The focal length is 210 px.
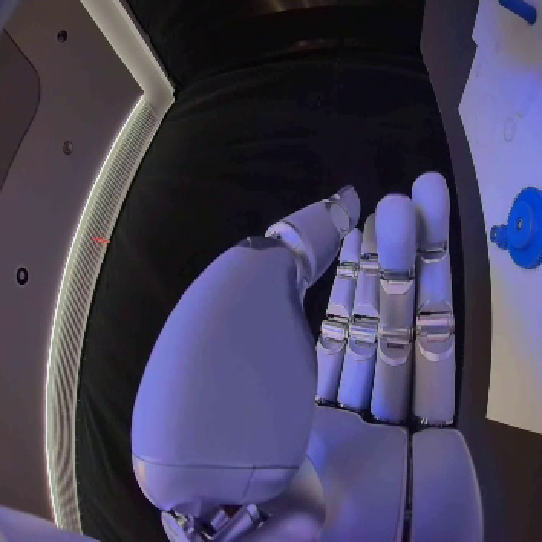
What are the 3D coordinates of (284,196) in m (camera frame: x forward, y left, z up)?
(0.754, -0.045, 0.221)

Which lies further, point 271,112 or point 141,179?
point 141,179

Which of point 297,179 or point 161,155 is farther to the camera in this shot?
point 161,155

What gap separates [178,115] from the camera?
1.39 metres

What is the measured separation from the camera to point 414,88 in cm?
66.9

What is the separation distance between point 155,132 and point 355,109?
158.2cm

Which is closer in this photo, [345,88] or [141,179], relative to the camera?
[345,88]

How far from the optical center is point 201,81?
143.2 centimetres

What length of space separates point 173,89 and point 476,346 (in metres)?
2.31

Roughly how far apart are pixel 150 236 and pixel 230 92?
2.829 feet

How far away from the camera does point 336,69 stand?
2.857 feet

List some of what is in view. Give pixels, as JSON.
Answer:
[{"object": "gear", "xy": [527, 227]}]

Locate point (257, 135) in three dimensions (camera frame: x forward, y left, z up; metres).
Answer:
(0.915, 0.071, 0.514)

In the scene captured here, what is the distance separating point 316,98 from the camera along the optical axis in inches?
33.49

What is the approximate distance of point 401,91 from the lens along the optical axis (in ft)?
2.26

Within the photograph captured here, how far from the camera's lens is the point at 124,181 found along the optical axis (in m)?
1.34

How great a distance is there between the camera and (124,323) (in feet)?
3.13

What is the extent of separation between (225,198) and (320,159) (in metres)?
0.41
